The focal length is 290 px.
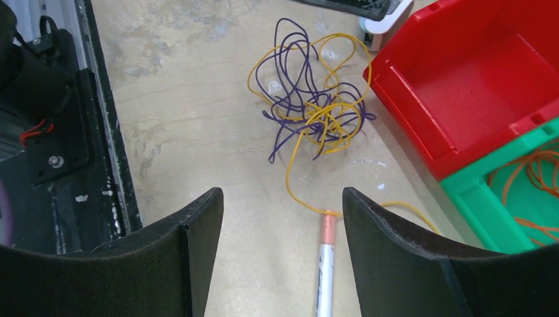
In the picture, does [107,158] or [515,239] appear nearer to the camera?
[515,239]

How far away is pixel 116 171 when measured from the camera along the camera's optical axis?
31.4 centimetres

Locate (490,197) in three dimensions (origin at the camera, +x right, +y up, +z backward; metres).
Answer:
(0.155, -0.029, -0.205)

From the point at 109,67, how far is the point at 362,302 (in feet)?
1.276

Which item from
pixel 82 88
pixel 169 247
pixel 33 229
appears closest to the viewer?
pixel 169 247

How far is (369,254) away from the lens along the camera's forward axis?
101mm

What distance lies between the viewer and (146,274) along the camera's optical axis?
0.067m

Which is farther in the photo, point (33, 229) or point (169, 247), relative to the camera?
point (33, 229)

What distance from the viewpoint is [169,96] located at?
0.333 metres

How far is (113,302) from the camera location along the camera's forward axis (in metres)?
0.058

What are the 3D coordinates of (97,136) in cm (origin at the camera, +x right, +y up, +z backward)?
(-20.6, 2.5, -32.5)

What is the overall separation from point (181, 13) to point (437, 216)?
37.5 centimetres

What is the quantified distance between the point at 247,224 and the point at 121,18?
32.2 centimetres

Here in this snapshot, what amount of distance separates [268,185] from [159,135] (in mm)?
137

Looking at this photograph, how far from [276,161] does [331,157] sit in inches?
2.14

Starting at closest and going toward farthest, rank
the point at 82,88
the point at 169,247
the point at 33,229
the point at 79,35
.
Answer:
1. the point at 169,247
2. the point at 33,229
3. the point at 82,88
4. the point at 79,35

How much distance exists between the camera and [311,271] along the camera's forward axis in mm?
252

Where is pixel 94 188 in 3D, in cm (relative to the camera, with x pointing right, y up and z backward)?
(-19.8, -3.2, -30.6)

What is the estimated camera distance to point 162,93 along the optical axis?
33.5 cm

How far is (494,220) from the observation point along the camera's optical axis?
204 millimetres

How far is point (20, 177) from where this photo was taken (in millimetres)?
320

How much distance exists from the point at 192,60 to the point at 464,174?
30.4 cm

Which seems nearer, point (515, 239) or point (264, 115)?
point (515, 239)
